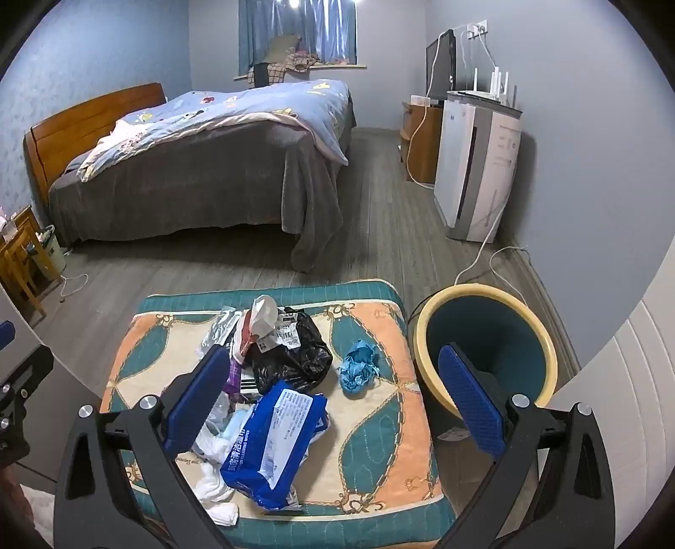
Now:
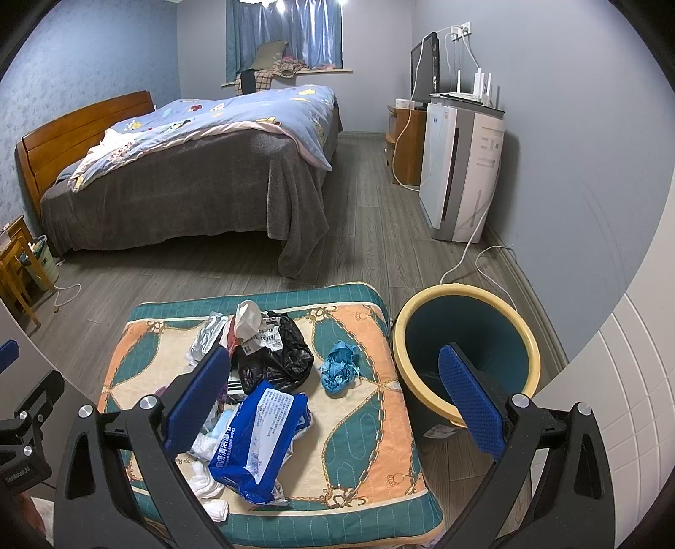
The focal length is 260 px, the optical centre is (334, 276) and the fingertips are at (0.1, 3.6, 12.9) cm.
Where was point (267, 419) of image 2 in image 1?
[285, 421]
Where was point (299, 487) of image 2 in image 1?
[314, 491]
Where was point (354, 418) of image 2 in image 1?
[372, 420]
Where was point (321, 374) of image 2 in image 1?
[340, 374]
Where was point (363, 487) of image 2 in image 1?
[380, 492]
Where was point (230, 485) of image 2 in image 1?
[243, 490]
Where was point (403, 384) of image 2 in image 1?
[423, 385]
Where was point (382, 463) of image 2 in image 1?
[401, 467]
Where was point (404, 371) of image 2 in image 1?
[425, 372]
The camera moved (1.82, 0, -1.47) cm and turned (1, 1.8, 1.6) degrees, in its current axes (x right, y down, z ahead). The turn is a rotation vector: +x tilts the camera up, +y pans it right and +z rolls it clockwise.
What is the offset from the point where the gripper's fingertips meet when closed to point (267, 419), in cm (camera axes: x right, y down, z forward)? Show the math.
Match in image 1: (285, 421)
Lens distortion: too large to triangulate
Depth by eye ≈ 24.4 cm
Right of the camera ≈ -7.2 cm
Down from the camera ≈ 15.5 cm
Offset = (right, down, depth) − fingertips = (-7.2, 15.5, 24.4) − (0.1, 3.6, 12.9) = (-7.3, 11.9, 11.5) cm
Between the fingers? no
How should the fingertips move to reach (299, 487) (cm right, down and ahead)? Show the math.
Match in image 1: (314, 491)
Lens distortion: too large to triangulate
Depth by eye ≈ 22.8 cm
Right of the camera ≈ -4.1 cm
Down from the camera ≈ 24.8 cm
Offset = (right, down, depth) − fingertips = (-4.1, 24.8, 22.8) − (0.1, 3.6, 12.9) = (-4.2, 21.2, 9.9) cm
Between the fingers? no
